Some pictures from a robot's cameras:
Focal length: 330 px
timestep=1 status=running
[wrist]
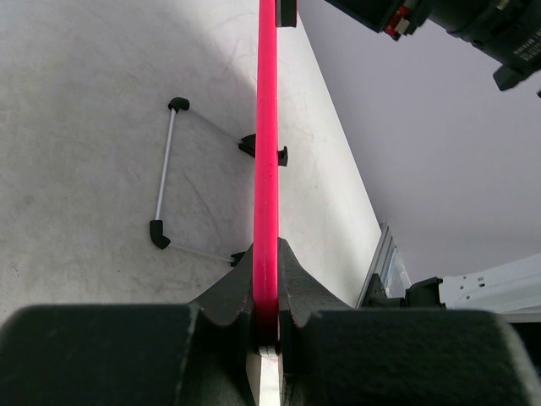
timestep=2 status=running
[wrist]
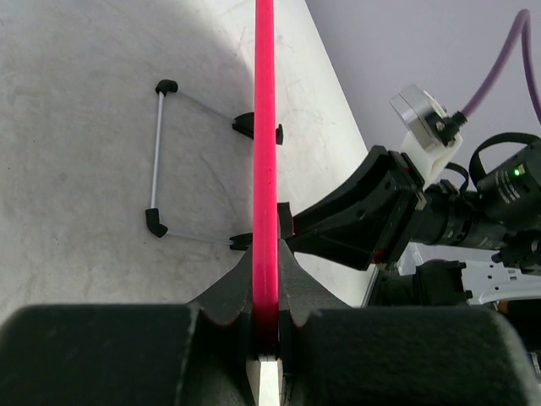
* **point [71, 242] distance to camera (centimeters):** 23
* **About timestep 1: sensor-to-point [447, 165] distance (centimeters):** 74
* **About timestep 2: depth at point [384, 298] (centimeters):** 60
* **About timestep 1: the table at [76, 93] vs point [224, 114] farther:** point [224, 114]
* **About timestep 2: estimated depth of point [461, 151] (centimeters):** 74
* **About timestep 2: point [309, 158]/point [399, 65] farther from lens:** point [399, 65]
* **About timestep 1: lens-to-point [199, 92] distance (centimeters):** 37
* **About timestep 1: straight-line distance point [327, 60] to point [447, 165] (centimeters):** 36
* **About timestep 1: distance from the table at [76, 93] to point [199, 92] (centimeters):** 14
